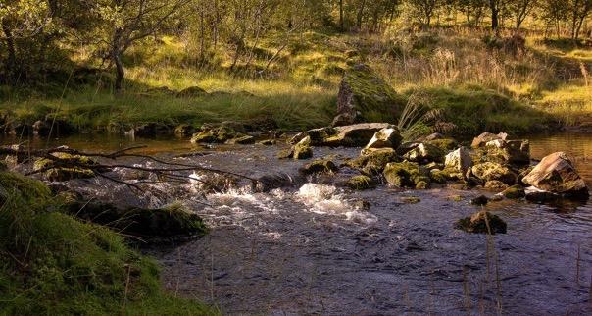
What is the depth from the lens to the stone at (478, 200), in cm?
746.9
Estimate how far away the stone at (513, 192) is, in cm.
787.5
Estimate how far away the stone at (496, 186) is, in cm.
857.0
